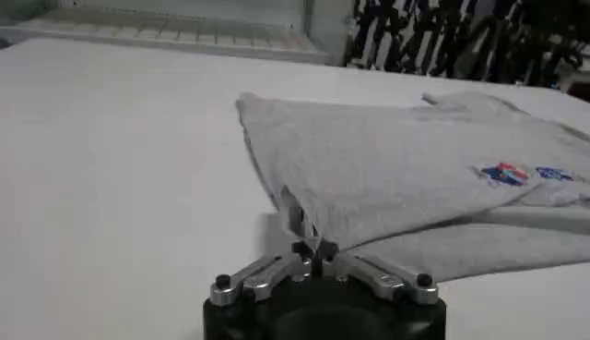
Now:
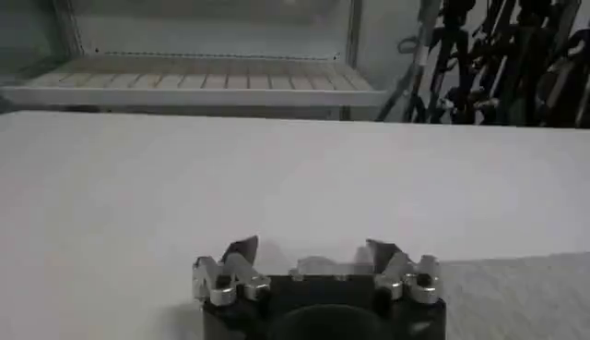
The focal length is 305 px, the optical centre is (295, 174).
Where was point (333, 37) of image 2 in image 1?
[291, 10]
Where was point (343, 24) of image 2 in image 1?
out of view
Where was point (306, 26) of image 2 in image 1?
out of view
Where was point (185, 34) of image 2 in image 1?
out of view
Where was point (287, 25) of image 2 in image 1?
out of view
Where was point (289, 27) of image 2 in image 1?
out of view
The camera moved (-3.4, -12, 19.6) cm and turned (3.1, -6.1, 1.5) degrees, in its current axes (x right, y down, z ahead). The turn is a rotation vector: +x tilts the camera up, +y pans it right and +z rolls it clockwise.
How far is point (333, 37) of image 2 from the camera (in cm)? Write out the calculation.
In image 1: (291, 10)
Lens distortion: small
Without the rotation = (291, 10) rotated by (-3.1, 6.1, -1.5) degrees = (319, 30)
Parallax in x = 319 − 333 = -14 px
Pixels from centre = 319 − 295 = 24 px
Depth = (focal length × move right − pixels from centre × move ahead) / parallax = (305 × (-3.4) − 24 × 19.6) / (-14) = (-1037 − 470.4) / (-14) = -1507.4 / (-14) = 107.7 cm
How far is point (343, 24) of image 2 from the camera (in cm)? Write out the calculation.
In image 1: out of view, so can't triangulate
Depth ≈ 107.0 cm
